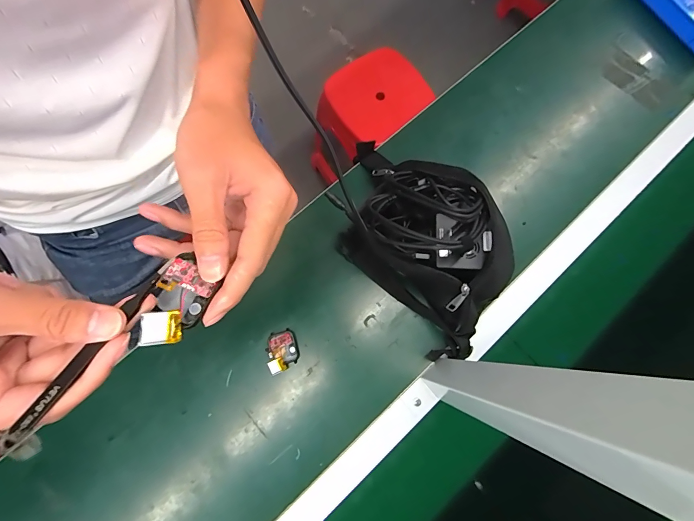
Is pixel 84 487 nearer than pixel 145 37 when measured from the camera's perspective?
No

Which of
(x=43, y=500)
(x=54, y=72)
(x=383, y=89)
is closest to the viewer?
(x=54, y=72)

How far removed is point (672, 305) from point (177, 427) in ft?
5.42

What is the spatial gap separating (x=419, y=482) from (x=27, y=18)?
0.61 m

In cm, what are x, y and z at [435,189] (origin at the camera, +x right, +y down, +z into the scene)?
(11.5, -9.2, 46.5)

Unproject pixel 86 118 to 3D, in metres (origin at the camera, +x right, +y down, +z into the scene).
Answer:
(-0.214, -0.116, 0.295)

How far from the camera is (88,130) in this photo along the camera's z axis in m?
0.31

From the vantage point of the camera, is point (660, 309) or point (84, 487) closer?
point (84, 487)

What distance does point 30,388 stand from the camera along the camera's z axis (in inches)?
7.53

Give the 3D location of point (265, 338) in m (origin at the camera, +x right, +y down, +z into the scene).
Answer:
(-0.115, 0.111, 0.511)

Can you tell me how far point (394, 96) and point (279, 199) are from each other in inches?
33.03

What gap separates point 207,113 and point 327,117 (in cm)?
82.6

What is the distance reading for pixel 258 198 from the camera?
0.725ft

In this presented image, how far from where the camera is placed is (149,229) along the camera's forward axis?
50.3cm

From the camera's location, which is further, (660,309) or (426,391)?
(660,309)

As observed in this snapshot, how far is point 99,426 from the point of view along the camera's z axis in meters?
0.48

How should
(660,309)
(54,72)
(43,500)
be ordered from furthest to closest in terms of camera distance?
(660,309) > (43,500) > (54,72)

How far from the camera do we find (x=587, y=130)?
23.29 inches

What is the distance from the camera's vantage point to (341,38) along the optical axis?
1.44 metres

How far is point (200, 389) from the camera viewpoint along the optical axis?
498 mm

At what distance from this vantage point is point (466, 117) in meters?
0.61

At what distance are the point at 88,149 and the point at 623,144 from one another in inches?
28.82

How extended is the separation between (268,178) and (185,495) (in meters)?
0.46
